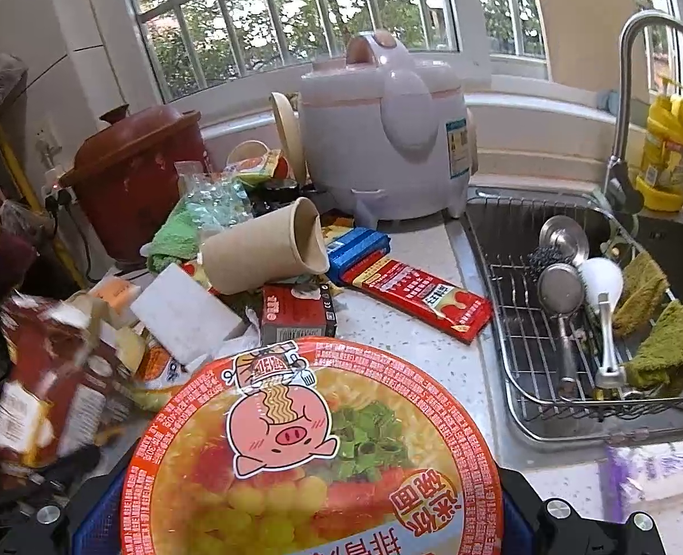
Identify whichever of the tipped paper cup @ 261,255 and the long red packet @ 421,297 lies farther from the camera. long red packet
Identify whichever of the sink @ 587,314 and the point at 321,521 lies farther from the camera. sink @ 587,314
Identify whichever of the red box @ 297,314 and the red instant noodle bowl @ 310,508 lies farther from the camera. red box
Identify whichever of the red clay pot @ 134,176 and the rice cooker @ 387,125 lies farther from the camera. red clay pot
Identify whichever of the point at 400,325 and the point at 297,472 lies farther from the camera. point at 400,325
Identify whichever of the point at 402,345 and the point at 337,120 lies farther from the camera. point at 337,120
